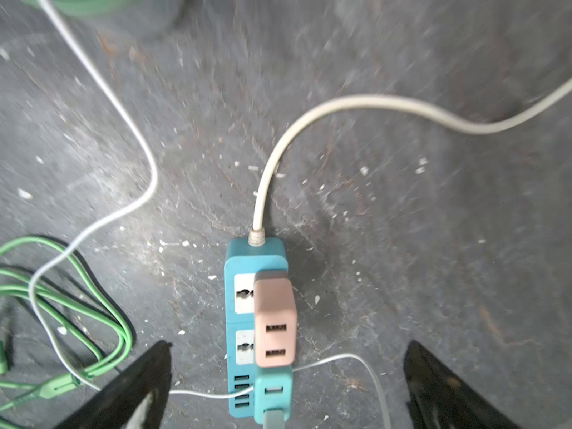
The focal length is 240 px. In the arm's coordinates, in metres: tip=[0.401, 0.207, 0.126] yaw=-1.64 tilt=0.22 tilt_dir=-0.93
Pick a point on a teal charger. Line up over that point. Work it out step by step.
Teal charger: at (272, 394)
Spot straight below the gripper: (270, 231)
Error right in the image ≈ -0.006 m
Error up in the image ≈ -0.079 m
Image right, in the arm's axes = (cos(yaw), sin(yaw)) = (cos(-1.64), sin(-1.64)) = (-0.069, -0.998)
Image up, in the arm's axes = (-sin(yaw), cos(yaw)) = (0.998, -0.069)
Move = error right * image right + error up * image up = -0.006 * (-0.069, -0.998) + (-0.079) * (0.998, -0.069) = (-0.078, 0.011) m
Goal = tip + move = (0.401, 0.207) + (-0.078, 0.011) = (0.323, 0.218) m
Distance to move = sqrt((-0.078)^2 + 0.011^2) = 0.079 m
Lined up already (within 0.02 m)? 0.079 >= 0.02, so no
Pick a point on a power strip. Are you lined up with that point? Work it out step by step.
Power strip: at (255, 252)
Spot straight below the gripper: (270, 231)
Error right in the image ≈ -0.014 m
Error up in the image ≈ -0.004 m
Image right, in the arm's axes = (cos(yaw), sin(yaw)) = (cos(-1.64), sin(-1.64)) = (-0.069, -0.998)
Image up, in the arm's axes = (-sin(yaw), cos(yaw)) = (0.998, -0.069)
Move = error right * image right + error up * image up = -0.014 * (-0.069, -0.998) + (-0.004) * (0.998, -0.069) = (-0.003, 0.014) m
Goal = tip + move = (0.401, 0.207) + (-0.003, 0.014) = (0.398, 0.221) m
Distance to move = sqrt((-0.003)^2 + 0.014^2) = 0.014 m
Lined up (within 0.02 m)? 0.014 < 0.02, so yes
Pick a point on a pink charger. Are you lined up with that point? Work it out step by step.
Pink charger: at (274, 320)
Spot straight below the gripper: (270, 231)
Error right in the image ≈ -0.004 m
Error up in the image ≈ -0.022 m
Image right, in the arm's axes = (cos(yaw), sin(yaw)) = (cos(-1.64), sin(-1.64)) = (-0.069, -0.998)
Image up, in the arm's axes = (-sin(yaw), cos(yaw)) = (0.998, -0.069)
Move = error right * image right + error up * image up = -0.004 * (-0.069, -0.998) + (-0.022) * (0.998, -0.069) = (-0.022, 0.006) m
Goal = tip + move = (0.401, 0.207) + (-0.022, 0.006) = (0.379, 0.213) m
Distance to move = sqrt((-0.022)^2 + 0.006^2) = 0.023 m
Lined up (within 0.02 m)? 0.023 >= 0.02, so no
